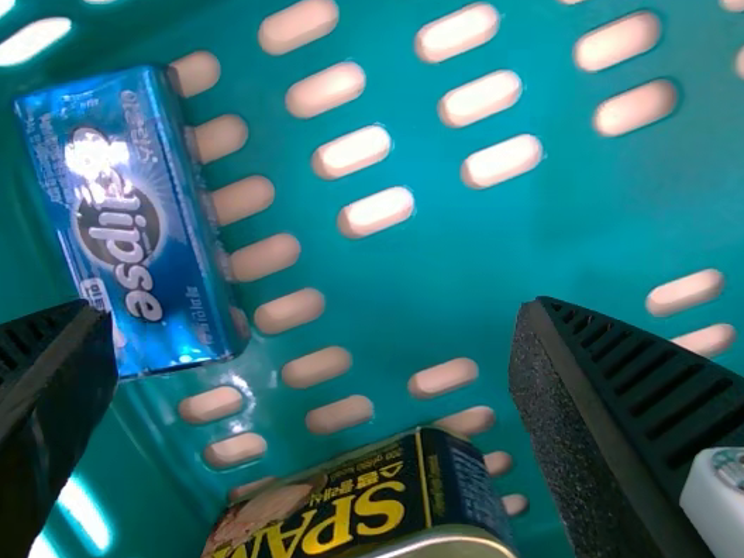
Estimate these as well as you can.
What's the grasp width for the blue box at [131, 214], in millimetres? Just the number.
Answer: 39
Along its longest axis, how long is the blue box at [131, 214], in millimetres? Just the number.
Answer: 76
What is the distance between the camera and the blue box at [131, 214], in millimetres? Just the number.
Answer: 138
